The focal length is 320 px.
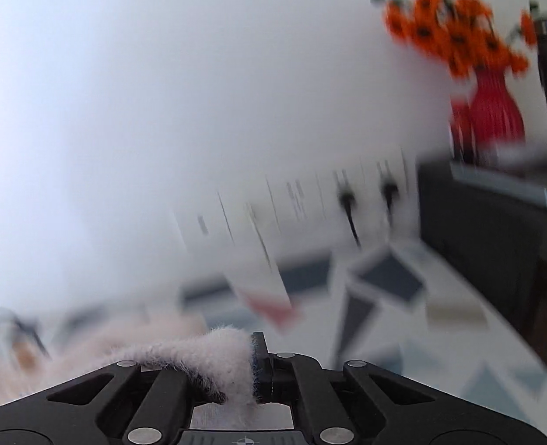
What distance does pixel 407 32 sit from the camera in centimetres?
41.8

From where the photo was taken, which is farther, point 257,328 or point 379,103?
point 379,103

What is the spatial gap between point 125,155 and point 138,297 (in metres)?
0.282

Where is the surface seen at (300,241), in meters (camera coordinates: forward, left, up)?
(0.602, -0.050, -0.034)

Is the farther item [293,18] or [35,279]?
[35,279]

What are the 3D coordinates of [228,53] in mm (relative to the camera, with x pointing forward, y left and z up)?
(492, 67, 284)

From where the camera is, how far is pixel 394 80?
0.533 meters

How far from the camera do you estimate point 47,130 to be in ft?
1.588

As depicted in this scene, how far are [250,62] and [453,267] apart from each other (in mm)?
474

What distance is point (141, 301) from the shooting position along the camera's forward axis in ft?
1.954

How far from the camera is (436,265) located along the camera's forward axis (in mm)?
486

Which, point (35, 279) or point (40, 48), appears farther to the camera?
point (35, 279)

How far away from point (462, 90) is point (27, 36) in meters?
0.848

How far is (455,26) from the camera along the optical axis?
35.9 centimetres

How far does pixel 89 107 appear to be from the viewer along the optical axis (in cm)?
48.6

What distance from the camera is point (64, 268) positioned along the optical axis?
1.871 ft

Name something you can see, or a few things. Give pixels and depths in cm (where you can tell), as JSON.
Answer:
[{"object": "pink garment", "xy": [187, 360]}, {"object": "patterned tablecloth", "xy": [388, 281], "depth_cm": 48.2}]

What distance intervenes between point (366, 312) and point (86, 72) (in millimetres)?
597
